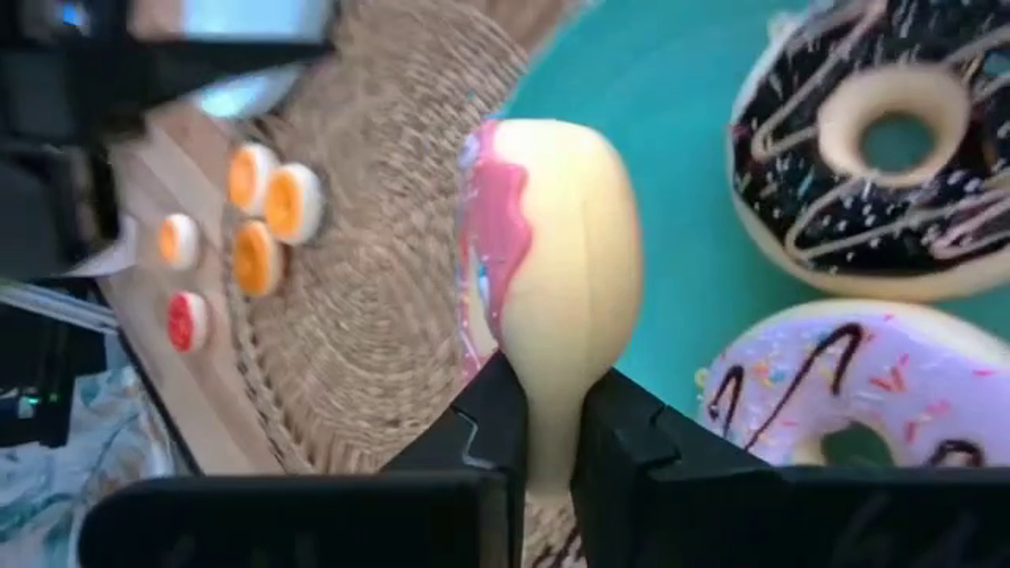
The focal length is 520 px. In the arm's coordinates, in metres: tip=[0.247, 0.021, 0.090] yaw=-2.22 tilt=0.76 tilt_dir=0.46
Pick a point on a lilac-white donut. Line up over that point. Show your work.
Lilac-white donut: pixel (860, 401)
Going straight down, the gripper lands at: (699, 325)
Offset right in the picture: about 0.050 m
Offset up in the picture: about -0.010 m
Picture right, in the arm's axes = (cos(yaw), sin(yaw)) = (cos(-2.22), sin(-2.22)) = (-0.605, -0.797)
Picture up, in the arm's axes = (-sin(yaw), cos(yaw)) = (0.797, -0.605)
Move = offset right * picture right + offset up * picture up = 0.050 * (-0.605, -0.797) + (-0.010) * (0.797, -0.605) = (-0.038, -0.034) m
Goal = tip + move = (0.247, 0.021) + (-0.038, -0.034) = (0.209, -0.013) m
Distance to move = sqrt((-0.038)^2 + (-0.034)^2) = 0.051 m
Lined up before moving (within 0.02 m)? 0.051 >= 0.02, so no
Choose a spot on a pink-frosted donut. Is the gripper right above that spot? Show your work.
Pink-frosted donut: pixel (543, 270)
Going straight down, the gripper lands at: (699, 325)
Offset right in the picture: about 0.018 m (as if seen from straight overhead; perspective puts the point's pixel left of the landing spot)
Offset up in the picture: about 0.021 m
Picture right, in the arm's axes = (cos(yaw), sin(yaw)) = (cos(-2.22), sin(-2.22)) = (-0.605, -0.797)
Picture up, in the arm's axes = (-sin(yaw), cos(yaw)) = (0.797, -0.605)
Move = offset right * picture right + offset up * picture up = 0.018 * (-0.605, -0.797) + 0.021 * (0.797, -0.605) = (0.006, -0.027) m
Goal = tip + move = (0.247, 0.021) + (0.006, -0.027) = (0.253, -0.006) m
Distance to move = sqrt(0.006^2 + (-0.027)^2) = 0.028 m
Lined up (within 0.02 m)? 0.028 >= 0.02, so no
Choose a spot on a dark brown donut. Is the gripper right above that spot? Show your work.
Dark brown donut: pixel (884, 142)
Going straight down, the gripper lands at: (699, 325)
Offset right in the picture: about 0.051 m
Offset up in the picture: about 0.053 m
Picture right, in the arm's axes = (cos(yaw), sin(yaw)) = (cos(-2.22), sin(-2.22)) = (-0.605, -0.797)
Picture up, in the arm's axes = (-sin(yaw), cos(yaw)) = (0.797, -0.605)
Move = offset right * picture right + offset up * picture up = 0.051 * (-0.605, -0.797) + 0.053 * (0.797, -0.605) = (0.011, -0.073) m
Goal = tip + move = (0.247, 0.021) + (0.011, -0.073) = (0.258, -0.052) m
Distance to move = sqrt(0.011^2 + (-0.073)^2) = 0.074 m
Lined up (within 0.02 m)? 0.074 >= 0.02, so no
